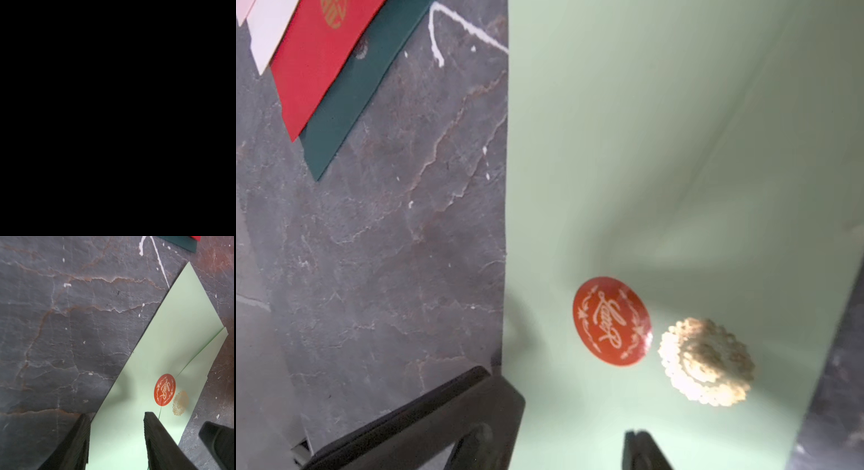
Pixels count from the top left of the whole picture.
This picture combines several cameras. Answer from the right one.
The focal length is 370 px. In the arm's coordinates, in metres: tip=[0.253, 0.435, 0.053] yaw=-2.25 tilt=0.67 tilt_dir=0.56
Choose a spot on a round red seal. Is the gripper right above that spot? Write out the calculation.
Round red seal: pixel (612, 320)
Going straight down, the gripper lands at: (637, 370)
Gap right in the picture ≈ -0.011 m
Gap up in the picture ≈ 0.013 m
Picture right, in the arm's axes = (cos(yaw), sin(yaw)) = (cos(-2.25), sin(-2.25)) = (-0.628, -0.778)
Picture up, in the arm's axes = (-sin(yaw), cos(yaw)) = (0.778, -0.628)
Move = gap right × picture right + gap up × picture up = -0.011 × (-0.628, -0.778) + 0.013 × (0.778, -0.628) = (0.017, 0.000) m
Goal = tip + move = (0.253, 0.435) + (0.017, 0.000) = (0.270, 0.435) m
Distance to move = √(0.017² + 0.000²) = 0.017 m
Lined up (within 0.02 m)? 0.017 < 0.02, so yes
